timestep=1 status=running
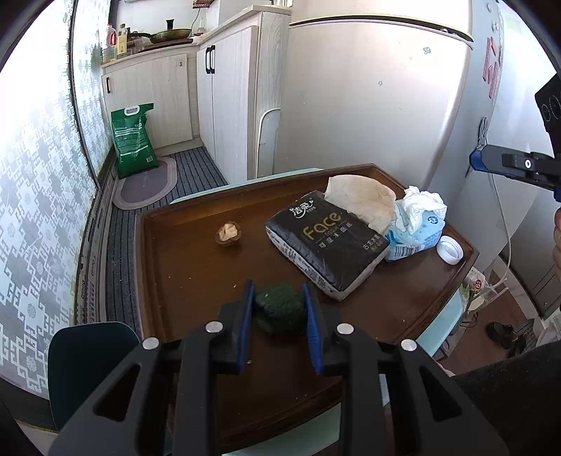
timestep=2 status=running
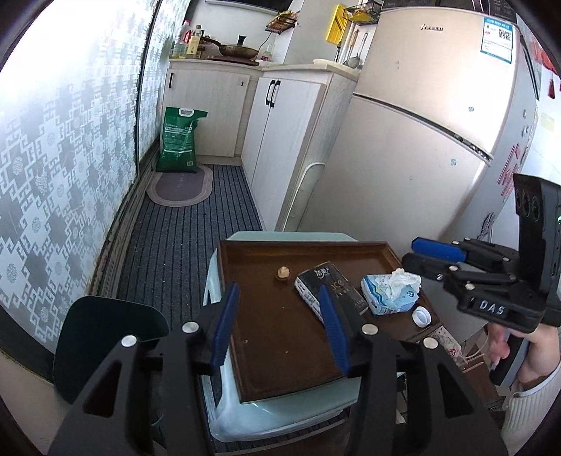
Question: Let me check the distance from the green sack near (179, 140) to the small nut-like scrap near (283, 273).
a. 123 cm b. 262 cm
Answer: a.

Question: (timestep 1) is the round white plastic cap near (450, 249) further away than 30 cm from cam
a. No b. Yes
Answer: a.

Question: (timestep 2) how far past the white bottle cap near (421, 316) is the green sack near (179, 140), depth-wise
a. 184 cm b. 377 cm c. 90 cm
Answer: c.

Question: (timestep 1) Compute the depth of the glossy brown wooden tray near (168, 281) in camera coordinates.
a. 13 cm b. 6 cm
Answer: a.

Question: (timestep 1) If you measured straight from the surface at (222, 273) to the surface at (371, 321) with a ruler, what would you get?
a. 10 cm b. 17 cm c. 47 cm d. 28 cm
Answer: a.

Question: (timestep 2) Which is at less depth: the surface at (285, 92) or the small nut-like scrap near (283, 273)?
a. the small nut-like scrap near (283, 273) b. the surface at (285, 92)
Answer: a.

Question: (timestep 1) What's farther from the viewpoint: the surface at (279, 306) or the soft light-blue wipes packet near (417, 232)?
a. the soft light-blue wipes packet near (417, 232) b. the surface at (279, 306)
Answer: a.

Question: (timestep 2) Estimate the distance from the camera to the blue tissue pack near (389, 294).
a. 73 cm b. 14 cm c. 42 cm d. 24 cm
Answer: d.

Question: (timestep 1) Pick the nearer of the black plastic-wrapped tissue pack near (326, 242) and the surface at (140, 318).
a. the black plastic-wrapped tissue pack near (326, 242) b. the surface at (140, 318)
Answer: b.

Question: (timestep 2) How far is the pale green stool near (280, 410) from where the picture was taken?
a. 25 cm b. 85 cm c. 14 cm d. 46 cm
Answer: c.

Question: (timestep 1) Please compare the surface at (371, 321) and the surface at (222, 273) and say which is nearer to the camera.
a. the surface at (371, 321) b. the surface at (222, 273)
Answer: a.

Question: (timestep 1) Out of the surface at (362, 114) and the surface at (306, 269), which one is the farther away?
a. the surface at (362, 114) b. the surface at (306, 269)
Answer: a.

